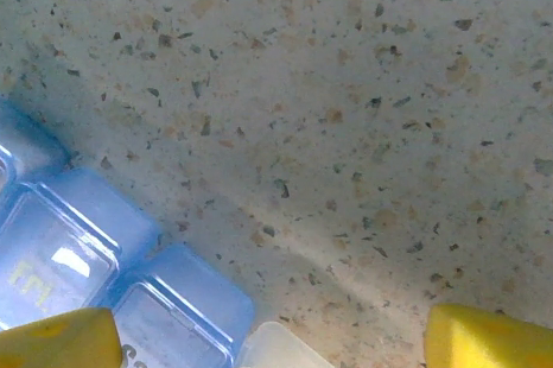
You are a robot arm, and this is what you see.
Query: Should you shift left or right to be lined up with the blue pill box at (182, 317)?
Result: left
